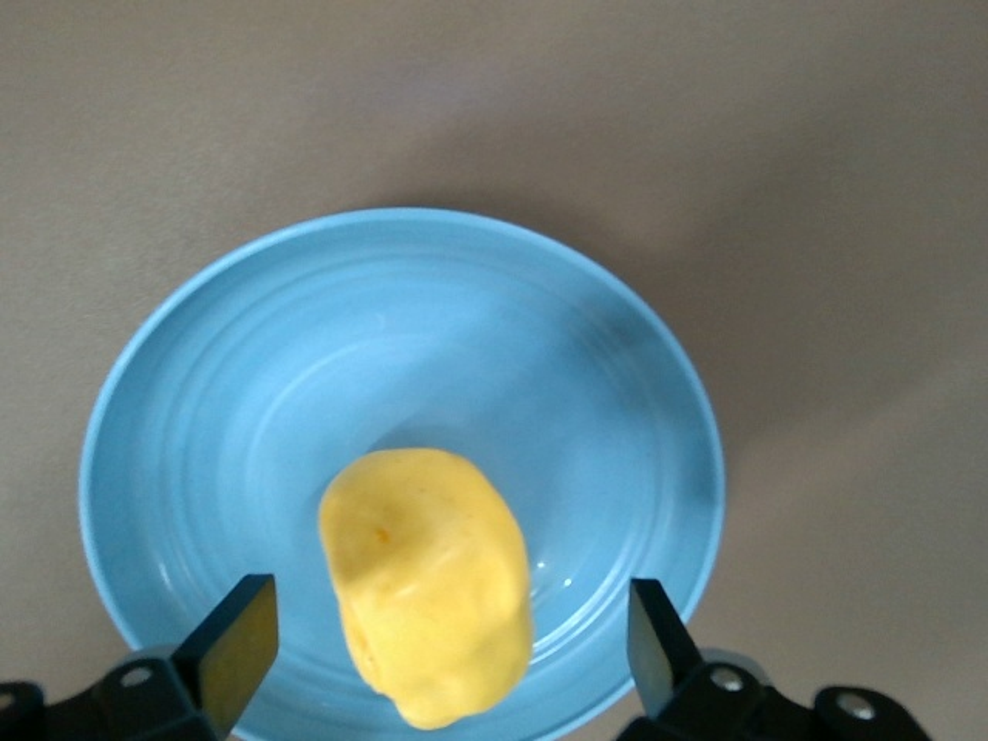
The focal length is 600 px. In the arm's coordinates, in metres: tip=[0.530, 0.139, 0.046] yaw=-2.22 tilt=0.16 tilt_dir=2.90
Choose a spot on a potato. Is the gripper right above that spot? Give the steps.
Potato: pixel (429, 579)
Spot straight below the gripper: (458, 568)
Offset right in the image ~ -0.008 m
Offset up in the image ~ -0.002 m
Image right, in the arm's axes = (cos(yaw), sin(yaw)) = (cos(-2.22), sin(-2.22)) = (-0.605, -0.797)
Image up, in the arm's axes = (-sin(yaw), cos(yaw)) = (0.797, -0.605)
Move = offset right * image right + offset up * image up = -0.008 * (-0.605, -0.797) + (-0.002) * (0.797, -0.605) = (0.003, 0.008) m
New position = tip + move = (0.530, 0.139) + (0.003, 0.008) = (0.533, 0.147) m
Distance to move = sqrt(0.003**2 + 0.008**2) = 0.009 m
Lined up (within 0.02 m)? 0.009 < 0.02, so yes
